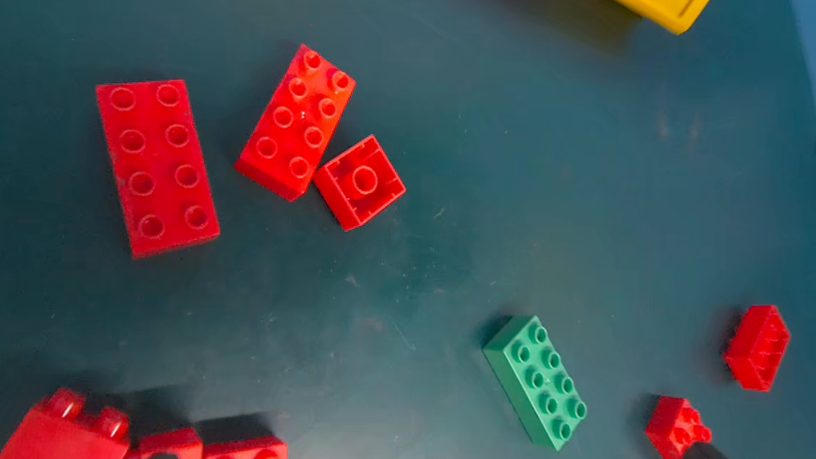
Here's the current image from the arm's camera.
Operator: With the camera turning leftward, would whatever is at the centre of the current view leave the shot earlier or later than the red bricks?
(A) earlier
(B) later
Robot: (A)
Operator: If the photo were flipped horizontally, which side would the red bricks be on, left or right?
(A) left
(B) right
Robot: (B)
